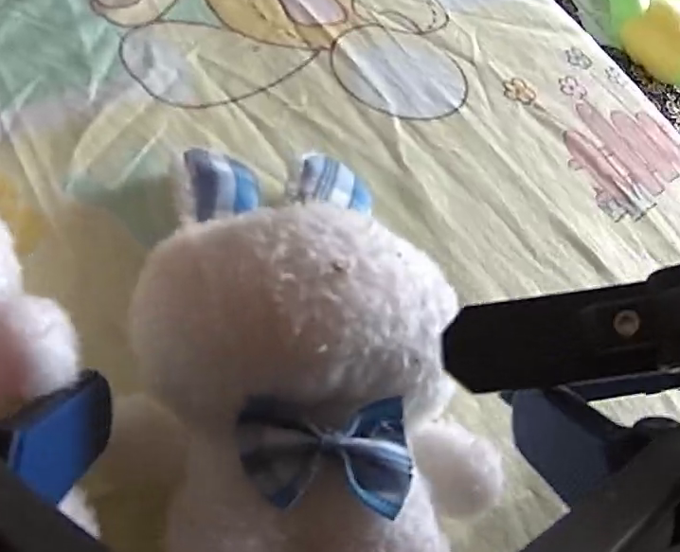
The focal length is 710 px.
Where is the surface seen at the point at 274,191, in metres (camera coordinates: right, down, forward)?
(-0.023, -0.029, 0.245)

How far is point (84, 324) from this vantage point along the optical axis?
197 mm

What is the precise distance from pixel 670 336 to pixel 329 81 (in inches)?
7.80

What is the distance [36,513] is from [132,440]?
110 mm

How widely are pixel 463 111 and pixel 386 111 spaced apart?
0.04m

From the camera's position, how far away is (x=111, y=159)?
0.765ft

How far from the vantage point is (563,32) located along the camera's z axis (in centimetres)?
36.1

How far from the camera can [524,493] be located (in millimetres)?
203

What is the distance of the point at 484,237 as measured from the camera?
0.26 meters

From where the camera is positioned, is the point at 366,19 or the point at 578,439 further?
the point at 366,19

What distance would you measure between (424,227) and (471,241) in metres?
0.02

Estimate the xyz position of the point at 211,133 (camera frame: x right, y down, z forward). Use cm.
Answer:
(-4.7, -5.2, 25.3)

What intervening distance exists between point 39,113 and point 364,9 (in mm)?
165

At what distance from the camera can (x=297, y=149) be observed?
0.26 m

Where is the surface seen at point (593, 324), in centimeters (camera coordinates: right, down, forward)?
(5.0, 1.0, 13.3)

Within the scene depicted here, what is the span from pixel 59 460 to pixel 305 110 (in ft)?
0.63

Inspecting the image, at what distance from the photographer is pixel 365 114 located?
279mm

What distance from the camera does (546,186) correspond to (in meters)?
0.28

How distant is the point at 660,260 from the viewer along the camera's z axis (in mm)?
277
